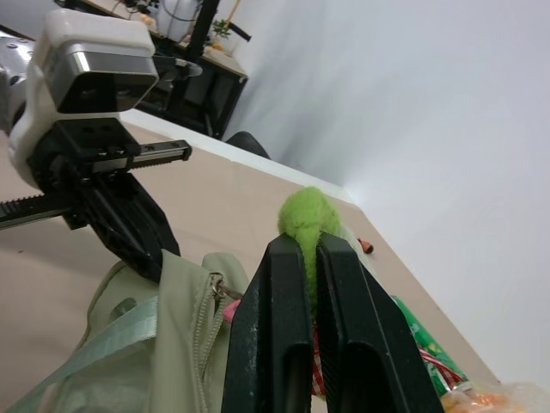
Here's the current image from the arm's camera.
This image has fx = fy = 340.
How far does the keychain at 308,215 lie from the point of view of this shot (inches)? 4 in
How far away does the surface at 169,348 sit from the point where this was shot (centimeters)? 13 cm
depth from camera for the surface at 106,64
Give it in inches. 6 in
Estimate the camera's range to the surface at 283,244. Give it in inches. 3 in
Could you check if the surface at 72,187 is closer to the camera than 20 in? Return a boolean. true
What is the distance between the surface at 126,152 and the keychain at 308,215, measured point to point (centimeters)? 13 cm
